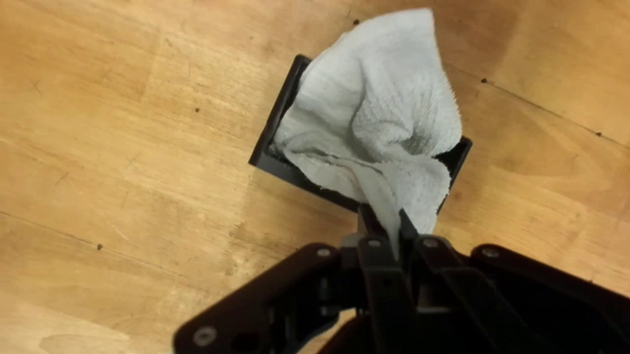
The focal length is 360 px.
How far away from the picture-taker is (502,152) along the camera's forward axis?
389mm

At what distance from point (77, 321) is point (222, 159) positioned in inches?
8.81

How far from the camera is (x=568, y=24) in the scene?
37.7cm

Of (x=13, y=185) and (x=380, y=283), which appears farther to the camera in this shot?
(x=13, y=185)

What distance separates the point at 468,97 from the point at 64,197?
423 mm

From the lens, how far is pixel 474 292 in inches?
3.70

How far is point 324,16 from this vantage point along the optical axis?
0.358 metres

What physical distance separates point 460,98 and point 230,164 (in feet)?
0.817

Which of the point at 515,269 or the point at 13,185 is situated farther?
the point at 13,185

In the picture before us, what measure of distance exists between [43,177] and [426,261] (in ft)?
1.270

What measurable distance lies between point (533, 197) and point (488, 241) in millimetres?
69

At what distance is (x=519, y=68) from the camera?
1.244 feet

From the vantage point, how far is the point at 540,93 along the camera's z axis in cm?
38.4

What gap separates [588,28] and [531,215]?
20.5 centimetres

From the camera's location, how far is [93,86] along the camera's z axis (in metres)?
0.349

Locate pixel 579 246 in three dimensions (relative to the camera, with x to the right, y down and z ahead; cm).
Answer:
(29.7, 7.6, 40.9)

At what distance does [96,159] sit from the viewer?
1.171 feet

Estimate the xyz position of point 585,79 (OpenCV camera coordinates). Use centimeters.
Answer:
(28.7, -10.7, 38.6)

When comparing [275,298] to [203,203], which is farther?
[203,203]

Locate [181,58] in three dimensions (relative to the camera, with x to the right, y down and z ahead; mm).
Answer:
(-131, -118, 352)

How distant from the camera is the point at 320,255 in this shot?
0.118 meters
